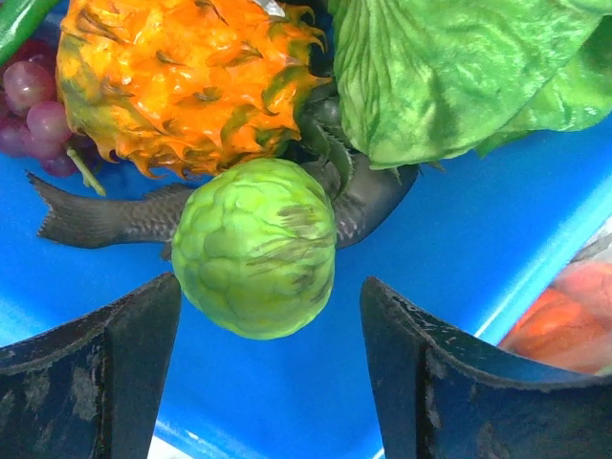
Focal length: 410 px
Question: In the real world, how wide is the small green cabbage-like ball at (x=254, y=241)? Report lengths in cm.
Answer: about 6.0 centimeters

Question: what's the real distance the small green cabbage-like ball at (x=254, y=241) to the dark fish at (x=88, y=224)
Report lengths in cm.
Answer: about 9.7 centimeters

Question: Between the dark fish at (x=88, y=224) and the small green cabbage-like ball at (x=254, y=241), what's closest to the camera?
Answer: the small green cabbage-like ball

